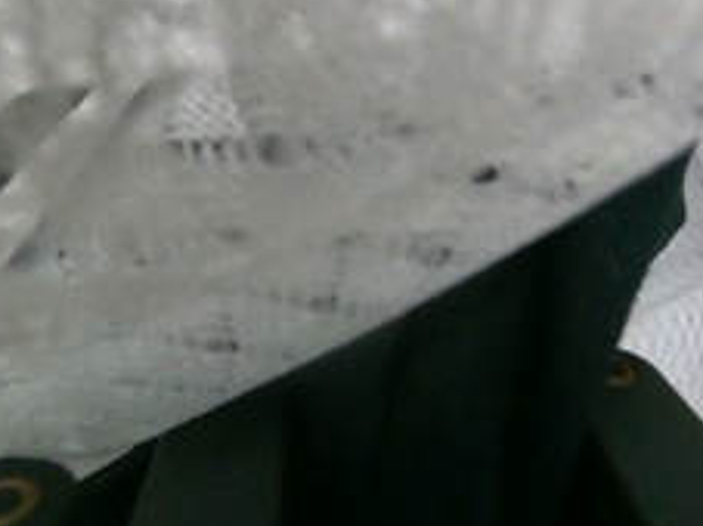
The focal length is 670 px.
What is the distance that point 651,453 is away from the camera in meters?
0.064

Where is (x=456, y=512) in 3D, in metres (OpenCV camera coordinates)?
(0.010, 0.025, 0.069)

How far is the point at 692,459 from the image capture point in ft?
0.208

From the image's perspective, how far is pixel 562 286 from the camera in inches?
2.77

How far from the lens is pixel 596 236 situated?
2.77 inches

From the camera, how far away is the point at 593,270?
0.231 feet

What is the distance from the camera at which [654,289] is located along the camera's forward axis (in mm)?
201

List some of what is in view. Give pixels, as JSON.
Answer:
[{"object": "mesh", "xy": [205, 85]}]

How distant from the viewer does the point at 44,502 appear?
0.060 m

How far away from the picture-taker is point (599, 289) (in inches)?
2.78

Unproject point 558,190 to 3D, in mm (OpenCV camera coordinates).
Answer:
(21, -8, 70)
